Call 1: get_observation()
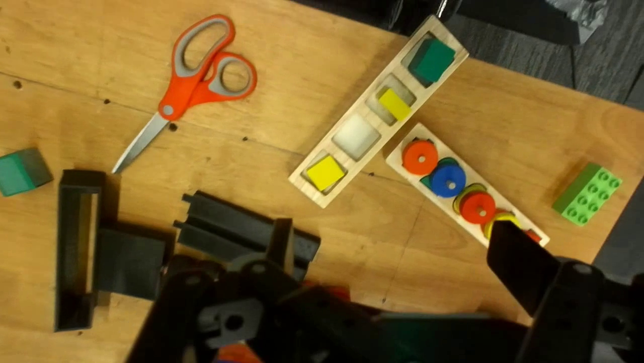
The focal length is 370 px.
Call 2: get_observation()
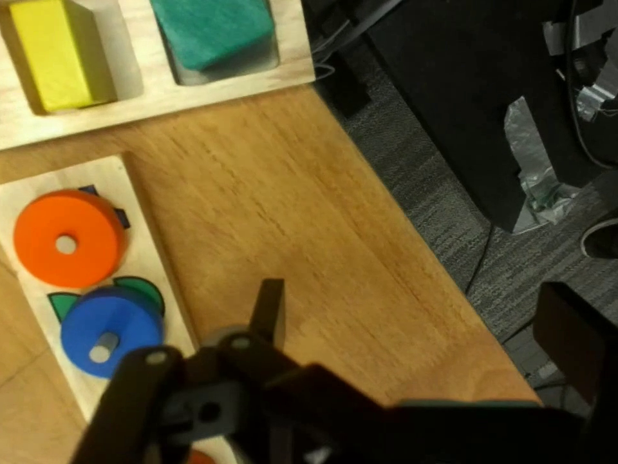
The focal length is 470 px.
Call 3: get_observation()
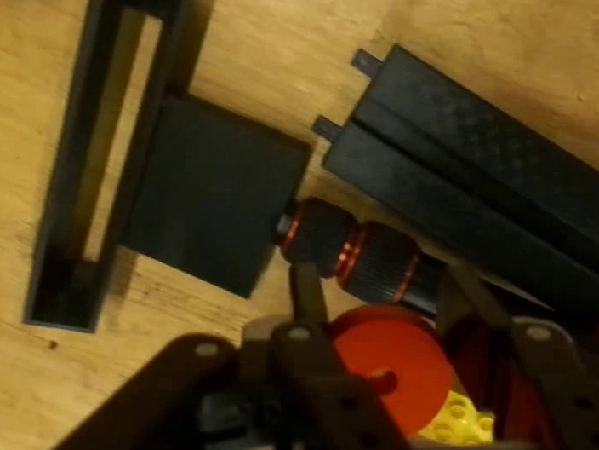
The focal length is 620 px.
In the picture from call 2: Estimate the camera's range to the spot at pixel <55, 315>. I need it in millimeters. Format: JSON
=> {"value_mm": 191}
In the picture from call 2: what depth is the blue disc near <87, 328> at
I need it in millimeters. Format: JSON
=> {"value_mm": 183}
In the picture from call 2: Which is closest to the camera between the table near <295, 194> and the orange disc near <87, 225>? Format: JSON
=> {"value": "orange disc"}
